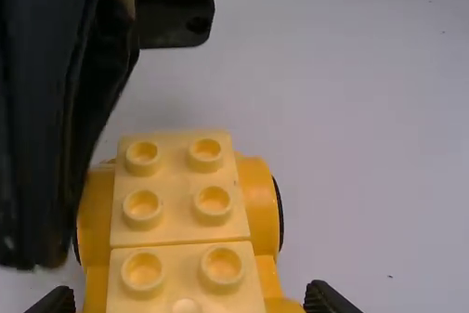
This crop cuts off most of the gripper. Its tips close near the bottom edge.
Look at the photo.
Prompt: Please report the distance between the fingertips and the yellow block car at (180,189).
a) 0.03 metres
b) 0.01 metres
Response: a

